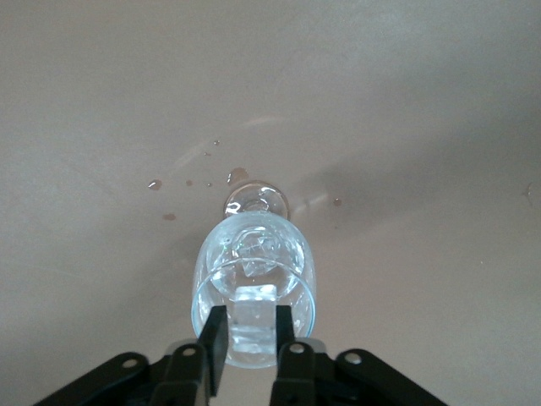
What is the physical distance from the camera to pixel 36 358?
39.2cm

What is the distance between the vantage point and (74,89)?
32.2 centimetres

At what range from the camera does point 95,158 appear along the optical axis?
0.339m

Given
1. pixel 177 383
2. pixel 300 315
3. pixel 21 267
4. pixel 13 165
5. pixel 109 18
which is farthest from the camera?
pixel 21 267

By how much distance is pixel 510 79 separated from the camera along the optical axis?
330mm

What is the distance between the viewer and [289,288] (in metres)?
0.186

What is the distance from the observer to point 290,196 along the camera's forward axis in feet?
1.159

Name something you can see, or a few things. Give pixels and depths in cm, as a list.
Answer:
- single ice cube (254, 326): 16.3 cm

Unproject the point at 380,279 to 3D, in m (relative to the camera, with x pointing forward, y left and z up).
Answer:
(0.379, -0.126, -0.087)

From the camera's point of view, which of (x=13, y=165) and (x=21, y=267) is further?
(x=21, y=267)

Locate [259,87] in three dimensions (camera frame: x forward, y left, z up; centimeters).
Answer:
(32.6, 1.3, 11.7)

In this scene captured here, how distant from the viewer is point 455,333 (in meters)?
0.399

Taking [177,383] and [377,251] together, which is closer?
[177,383]

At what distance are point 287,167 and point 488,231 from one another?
24.0 cm

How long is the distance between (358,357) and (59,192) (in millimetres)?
355

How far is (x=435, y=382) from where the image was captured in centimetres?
41.6

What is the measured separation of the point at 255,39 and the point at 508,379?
1.677ft

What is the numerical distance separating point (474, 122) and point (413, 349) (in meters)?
0.276
